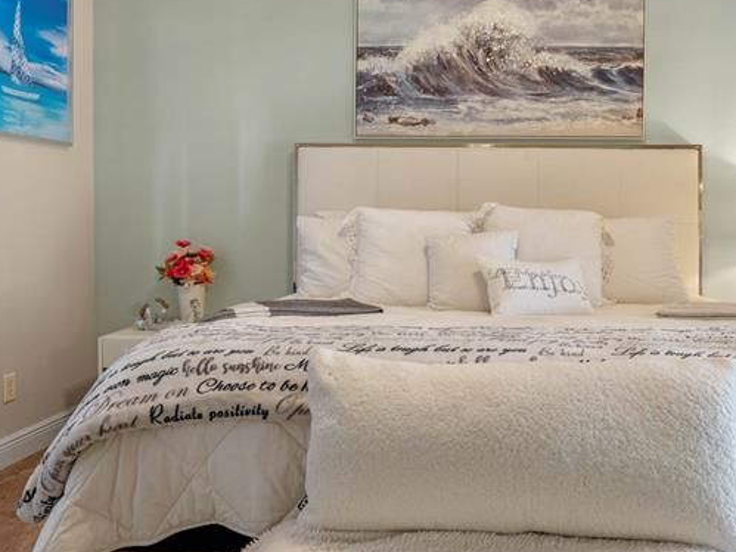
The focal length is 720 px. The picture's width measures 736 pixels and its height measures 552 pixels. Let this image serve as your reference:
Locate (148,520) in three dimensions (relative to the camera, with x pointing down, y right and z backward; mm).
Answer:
(459, -406, -1424)

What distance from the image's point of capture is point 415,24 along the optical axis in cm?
345

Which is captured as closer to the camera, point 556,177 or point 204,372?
point 204,372

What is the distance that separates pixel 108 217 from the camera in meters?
3.70

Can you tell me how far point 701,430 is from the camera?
3.74 ft

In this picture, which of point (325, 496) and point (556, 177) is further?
point (556, 177)

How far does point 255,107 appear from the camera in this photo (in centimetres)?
359

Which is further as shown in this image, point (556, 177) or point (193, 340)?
point (556, 177)

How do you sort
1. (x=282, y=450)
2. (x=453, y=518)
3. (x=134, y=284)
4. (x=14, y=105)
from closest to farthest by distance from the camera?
(x=453, y=518) < (x=282, y=450) < (x=14, y=105) < (x=134, y=284)

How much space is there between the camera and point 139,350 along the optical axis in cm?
165

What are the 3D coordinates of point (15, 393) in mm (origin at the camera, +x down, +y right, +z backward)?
(473, -1408, -3120)

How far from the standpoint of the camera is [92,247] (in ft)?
12.1

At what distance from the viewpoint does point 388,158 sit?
3.42 meters

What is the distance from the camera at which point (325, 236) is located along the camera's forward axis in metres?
3.05

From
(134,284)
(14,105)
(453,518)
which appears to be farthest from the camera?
(134,284)

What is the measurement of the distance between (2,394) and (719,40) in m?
3.48

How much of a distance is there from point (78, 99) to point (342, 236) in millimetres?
1507

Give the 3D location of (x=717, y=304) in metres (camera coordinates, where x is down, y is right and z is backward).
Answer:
(0.10, 1.23, -2.42)

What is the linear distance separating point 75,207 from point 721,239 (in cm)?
305

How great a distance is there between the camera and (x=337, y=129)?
354cm

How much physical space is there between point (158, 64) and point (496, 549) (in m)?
3.13

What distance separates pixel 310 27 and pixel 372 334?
7.61ft

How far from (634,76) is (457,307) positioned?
1.62 meters
